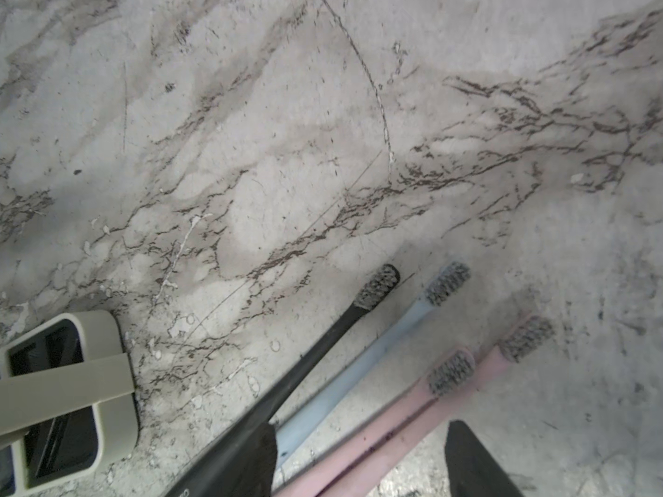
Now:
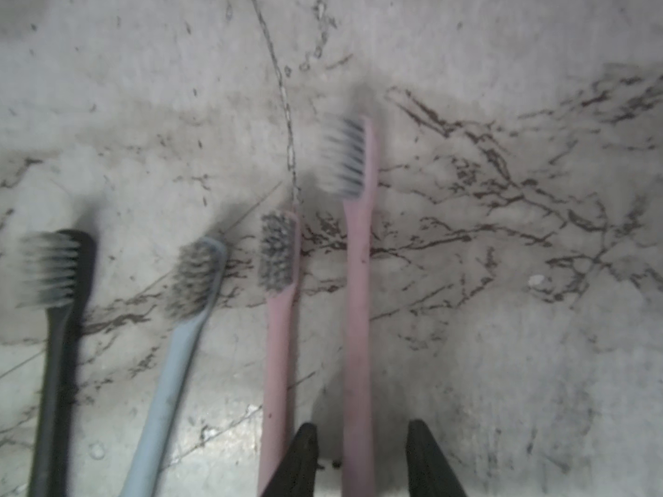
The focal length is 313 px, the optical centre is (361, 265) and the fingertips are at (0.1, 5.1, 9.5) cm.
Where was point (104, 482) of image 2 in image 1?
[280, 368]
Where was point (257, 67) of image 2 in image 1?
[362, 89]
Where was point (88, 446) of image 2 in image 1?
[269, 343]
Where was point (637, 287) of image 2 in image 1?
out of view
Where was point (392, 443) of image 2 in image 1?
[478, 322]
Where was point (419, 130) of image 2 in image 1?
[468, 97]
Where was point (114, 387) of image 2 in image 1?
[285, 300]
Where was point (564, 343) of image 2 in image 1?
[613, 222]
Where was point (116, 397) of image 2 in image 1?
[286, 307]
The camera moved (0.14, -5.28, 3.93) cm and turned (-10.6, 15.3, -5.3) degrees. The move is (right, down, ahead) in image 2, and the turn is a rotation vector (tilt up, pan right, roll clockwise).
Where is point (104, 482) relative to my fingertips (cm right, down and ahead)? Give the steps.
Match in image 1: (280, 368)
Lens distortion: small
Corrected for the turn = (280, 368) rotated by (10.6, -15.3, 5.3) degrees = (180, 302)
Disparity in y = 302 - 482 = -180 px
Pixels from centre = 302 - 265 = 37 px
Depth = (focal length · move down - pixels from centre · move ahead) / disparity = (313 · (-5.28) - 37 · 3.93) / (-180) = (-1652.64 - 145.41) / (-180) = -1798.05 / (-180) = 10.0 cm
Right of the camera ≈ -8.2 cm
Down from the camera ≈ 6.5 cm
From the fingertips = (right, down, depth) - fingertips = (-8.2, 6.5, 10.0) - (0.1, 5.1, 9.5) = (-8.3, 1.4, 0.5) cm
Between the fingers? no
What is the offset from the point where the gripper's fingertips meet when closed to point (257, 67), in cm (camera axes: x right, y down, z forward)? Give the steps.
Match in image 1: (362, 89)
Lens distortion: small, but non-square pixels can throw off triangulation
Estimated depth ≈ 9.1 cm
Right of the camera ≈ -3.0 cm
Down from the camera ≈ -5.3 cm
From the fingertips = (right, down, depth) - fingertips = (-3.0, -5.3, 9.1) - (0.1, 5.1, 9.5) = (-3.1, -10.4, -0.4) cm
Between the fingers? no
